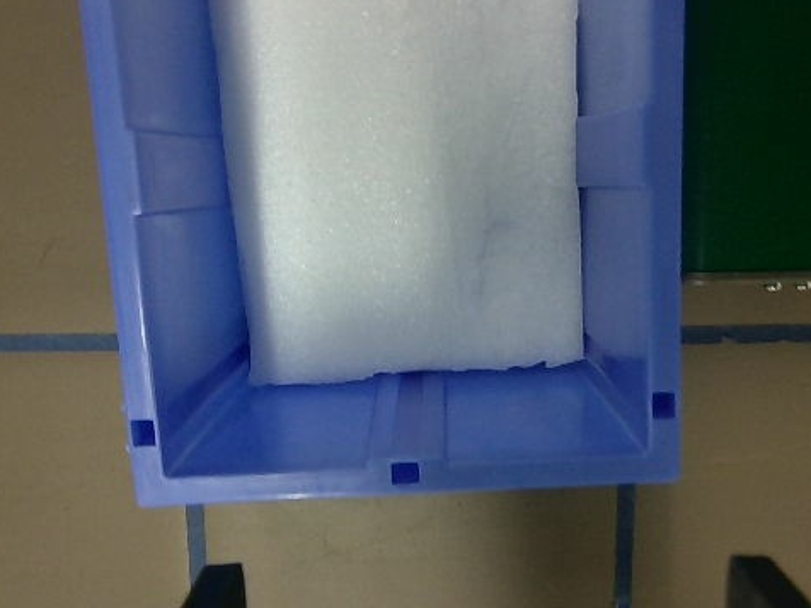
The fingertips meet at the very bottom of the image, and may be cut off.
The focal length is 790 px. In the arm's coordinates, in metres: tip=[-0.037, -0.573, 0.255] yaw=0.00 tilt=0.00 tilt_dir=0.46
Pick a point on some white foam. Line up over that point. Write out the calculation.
White foam: pixel (397, 21)
Spot straight below the gripper: (446, 361)
Gap right in the picture ≈ -0.020 m
Gap up in the picture ≈ 0.162 m
Picture right, in the arm's axes = (cos(yaw), sin(yaw)) = (cos(0.00), sin(0.00)) = (1.000, 0.000)
Picture up, in the arm's axes = (-sin(yaw), cos(yaw)) = (0.000, 1.000)
Move = gap right × picture right + gap up × picture up = -0.020 × (1.000, 0.000) + 0.162 × (0.000, 1.000) = (-0.020, 0.162) m
Goal = tip + move = (-0.037, -0.573) + (-0.020, 0.162) = (-0.057, -0.411) m
Length of the move = √((-0.020)² + 0.162²) = 0.163 m
Already lined up (within 0.02 m)? 0.163 ≥ 0.02, so no
